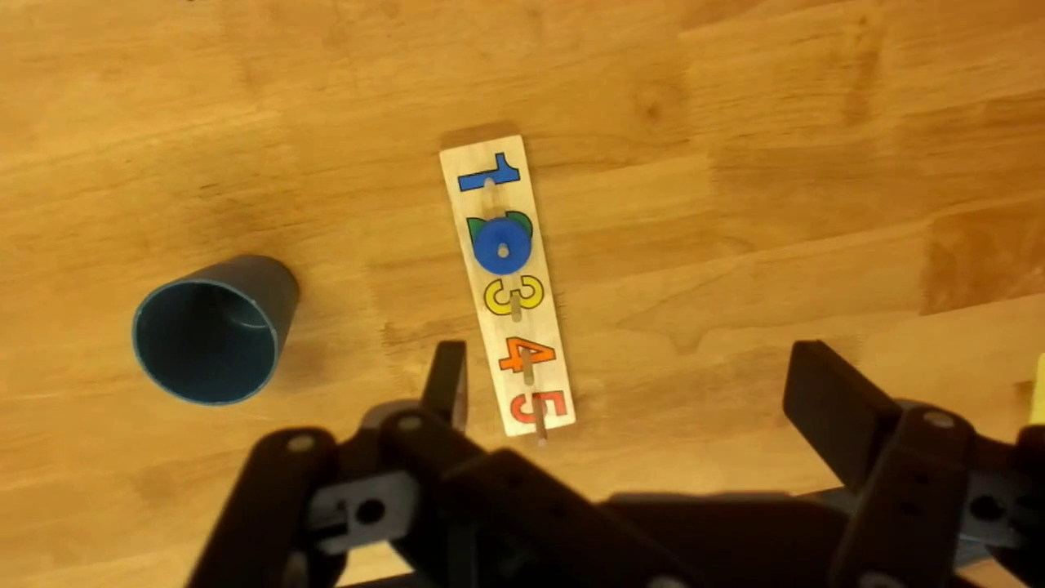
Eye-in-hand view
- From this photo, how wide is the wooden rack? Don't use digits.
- five centimetres
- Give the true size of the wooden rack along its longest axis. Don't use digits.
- twenty centimetres
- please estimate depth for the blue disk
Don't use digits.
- thirty-eight centimetres
